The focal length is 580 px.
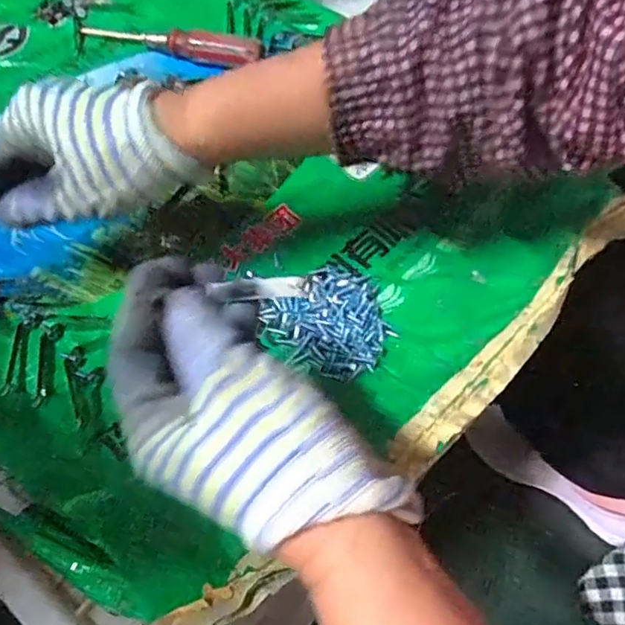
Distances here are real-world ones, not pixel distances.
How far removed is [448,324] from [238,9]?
0.38m

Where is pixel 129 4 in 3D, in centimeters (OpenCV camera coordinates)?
(-17.7, -29.6, 56.6)

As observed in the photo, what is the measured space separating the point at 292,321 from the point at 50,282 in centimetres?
16.8

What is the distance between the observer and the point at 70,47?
518 mm

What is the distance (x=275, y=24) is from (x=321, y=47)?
30.0 centimetres

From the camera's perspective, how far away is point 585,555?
0.70 m

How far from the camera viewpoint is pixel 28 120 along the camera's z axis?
0.29m

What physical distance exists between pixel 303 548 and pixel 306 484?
0.02 m

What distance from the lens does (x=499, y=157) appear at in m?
0.30

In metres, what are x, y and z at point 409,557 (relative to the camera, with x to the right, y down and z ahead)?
(0.033, 0.083, 0.195)

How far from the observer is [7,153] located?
0.979ft

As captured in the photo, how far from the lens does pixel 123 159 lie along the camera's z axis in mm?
290

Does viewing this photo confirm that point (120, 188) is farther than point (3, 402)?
No

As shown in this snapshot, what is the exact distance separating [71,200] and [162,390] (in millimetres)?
140

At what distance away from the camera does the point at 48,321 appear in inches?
14.57

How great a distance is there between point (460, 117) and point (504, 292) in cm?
14.2

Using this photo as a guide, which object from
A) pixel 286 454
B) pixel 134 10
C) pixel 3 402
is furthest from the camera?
pixel 134 10

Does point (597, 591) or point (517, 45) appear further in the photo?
point (597, 591)

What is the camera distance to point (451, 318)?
38.6 centimetres

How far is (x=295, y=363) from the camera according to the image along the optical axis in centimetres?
36.2

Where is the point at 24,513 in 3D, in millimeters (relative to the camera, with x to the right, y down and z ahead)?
(-141, 98, 275)

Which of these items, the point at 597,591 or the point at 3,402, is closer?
the point at 3,402

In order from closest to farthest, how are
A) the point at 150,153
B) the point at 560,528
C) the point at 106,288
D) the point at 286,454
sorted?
the point at 286,454, the point at 150,153, the point at 106,288, the point at 560,528
